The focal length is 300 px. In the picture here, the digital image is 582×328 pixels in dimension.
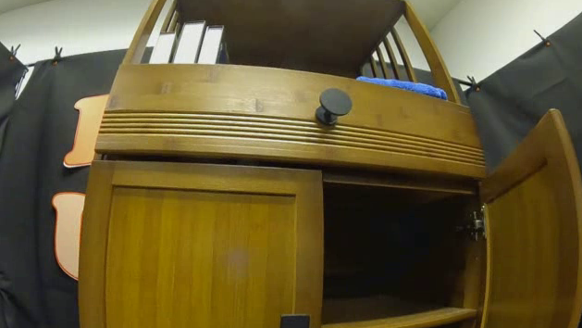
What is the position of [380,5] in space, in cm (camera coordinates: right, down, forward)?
(24.0, -45.8, 62.9)

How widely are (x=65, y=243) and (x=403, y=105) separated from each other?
98.5 centimetres

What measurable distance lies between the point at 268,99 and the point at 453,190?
29.9 centimetres

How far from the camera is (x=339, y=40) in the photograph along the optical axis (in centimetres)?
77.0

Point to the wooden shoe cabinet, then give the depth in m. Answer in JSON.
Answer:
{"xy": [289, 125], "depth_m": 0.341}

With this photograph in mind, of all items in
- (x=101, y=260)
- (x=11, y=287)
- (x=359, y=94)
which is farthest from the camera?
(x=11, y=287)

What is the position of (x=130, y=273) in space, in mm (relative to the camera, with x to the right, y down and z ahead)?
(-168, 130, 259)

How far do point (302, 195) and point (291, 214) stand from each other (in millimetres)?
27

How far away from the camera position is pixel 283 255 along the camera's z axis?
0.31 m

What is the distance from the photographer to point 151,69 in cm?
33.6

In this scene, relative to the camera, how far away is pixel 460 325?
34.8cm

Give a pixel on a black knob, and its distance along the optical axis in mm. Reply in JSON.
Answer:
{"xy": [332, 106], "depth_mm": 325}

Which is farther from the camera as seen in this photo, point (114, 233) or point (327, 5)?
point (327, 5)

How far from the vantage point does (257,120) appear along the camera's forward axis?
0.34m

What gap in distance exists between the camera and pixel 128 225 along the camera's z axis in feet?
0.90

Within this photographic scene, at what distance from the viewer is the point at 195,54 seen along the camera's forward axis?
456 millimetres

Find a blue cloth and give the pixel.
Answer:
(402, 85)

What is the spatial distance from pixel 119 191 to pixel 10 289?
0.84 metres

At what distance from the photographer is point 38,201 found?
709 millimetres
